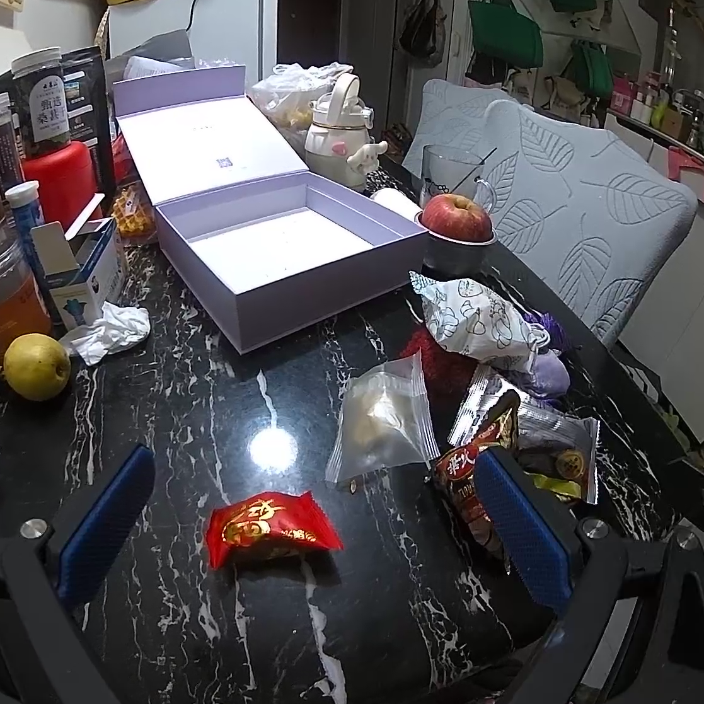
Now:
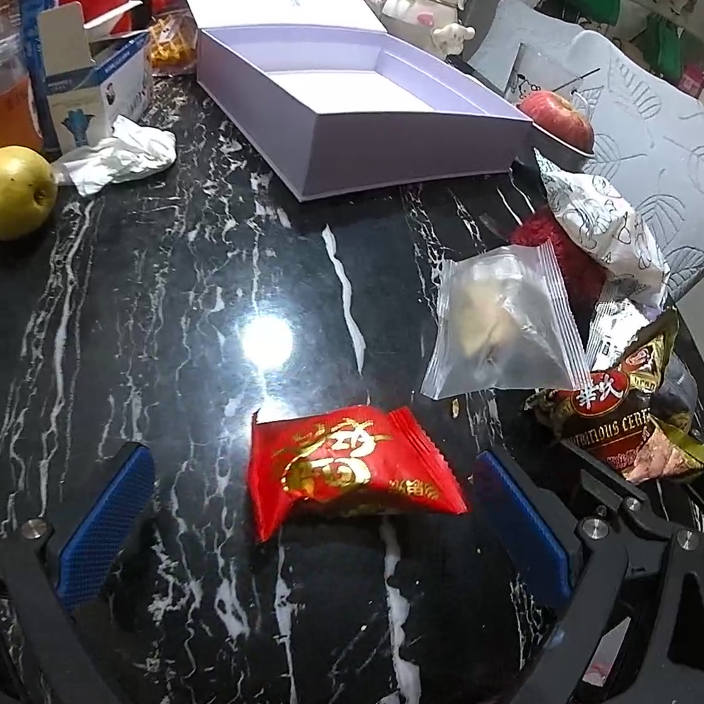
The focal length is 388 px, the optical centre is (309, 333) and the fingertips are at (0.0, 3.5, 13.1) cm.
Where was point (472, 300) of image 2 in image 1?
[355, 410]
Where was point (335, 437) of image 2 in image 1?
[250, 510]
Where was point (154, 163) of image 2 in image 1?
[135, 337]
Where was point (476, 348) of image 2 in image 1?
[359, 444]
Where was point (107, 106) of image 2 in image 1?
[94, 295]
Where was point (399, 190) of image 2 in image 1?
[317, 327]
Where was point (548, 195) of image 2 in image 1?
[424, 307]
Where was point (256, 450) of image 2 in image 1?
[212, 523]
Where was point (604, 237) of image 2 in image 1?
[455, 337]
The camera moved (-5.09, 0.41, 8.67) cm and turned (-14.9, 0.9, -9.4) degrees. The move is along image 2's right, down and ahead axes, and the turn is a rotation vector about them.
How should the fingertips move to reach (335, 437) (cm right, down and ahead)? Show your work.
Same point in image 1: (250, 510)
Lens distortion: too large to triangulate
Depth ≈ 11.1 cm
Right of the camera = (x - centre x) × depth / focal length = (335 - 309) × 11.1 / 388 = 0.7 cm
Down from the camera = (y - centre y) × depth / focal length = (437 - 333) × 11.1 / 388 = 3.0 cm
From the fingertips = (right, down, depth) - fingertips = (0.7, 3.0, 11.1) - (0.0, 3.5, 13.1) = (0.7, -0.5, -2.0) cm
Would closing now pinch that exact spot? yes
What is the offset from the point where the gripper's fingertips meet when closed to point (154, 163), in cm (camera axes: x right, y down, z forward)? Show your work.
Same point in image 1: (135, 337)
Lens distortion: too large to triangulate
Depth ≈ 20.8 cm
Right of the camera ≈ -9.5 cm
Down from the camera ≈ -10.4 cm
From the fingertips = (right, down, depth) - fingertips = (-9.5, -10.4, 20.8) - (0.0, 3.5, 13.1) = (-9.5, -13.9, 7.7) cm
Would closing now pinch that exact spot? no
